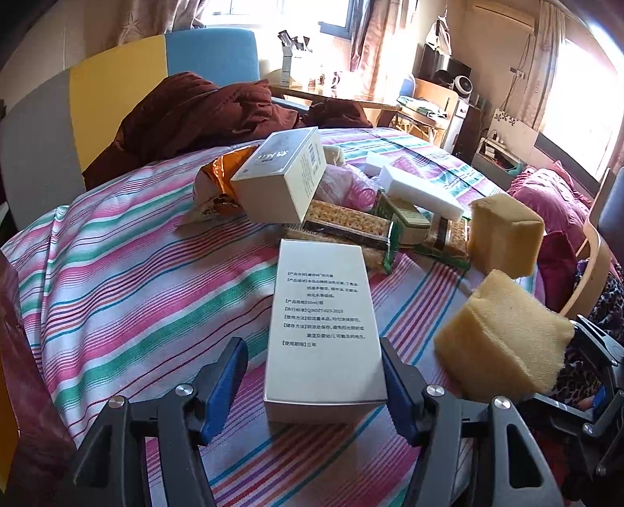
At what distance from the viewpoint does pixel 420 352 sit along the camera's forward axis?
0.15 meters

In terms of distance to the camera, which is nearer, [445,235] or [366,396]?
[366,396]

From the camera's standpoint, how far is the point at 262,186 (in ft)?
0.61

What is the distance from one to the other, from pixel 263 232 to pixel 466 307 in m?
0.18

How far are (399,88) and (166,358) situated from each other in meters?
1.98

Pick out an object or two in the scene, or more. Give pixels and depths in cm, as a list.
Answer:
- striped desk (126, 275): 17.1 cm
- white box (324, 316): 11.0 cm
- cream box (282, 175): 17.4 cm
- white foam block (420, 191): 23.8 cm

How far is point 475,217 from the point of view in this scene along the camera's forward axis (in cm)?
21.5

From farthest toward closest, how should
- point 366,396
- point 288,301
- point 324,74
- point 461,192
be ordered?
point 324,74 > point 461,192 > point 288,301 > point 366,396

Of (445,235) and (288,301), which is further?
(445,235)

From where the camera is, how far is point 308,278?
0.416ft

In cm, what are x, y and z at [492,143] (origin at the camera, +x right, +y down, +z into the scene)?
(189.0, -121.2, 189.9)

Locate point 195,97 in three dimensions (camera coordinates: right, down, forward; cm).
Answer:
(-18.1, -25.3, 30.3)

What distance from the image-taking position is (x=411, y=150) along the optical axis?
509mm

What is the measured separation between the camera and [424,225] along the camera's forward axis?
0.724 ft

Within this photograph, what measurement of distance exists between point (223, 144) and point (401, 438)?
46.5 centimetres

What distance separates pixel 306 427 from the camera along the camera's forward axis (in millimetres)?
112

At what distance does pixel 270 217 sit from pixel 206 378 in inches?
6.07

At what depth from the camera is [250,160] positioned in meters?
0.20
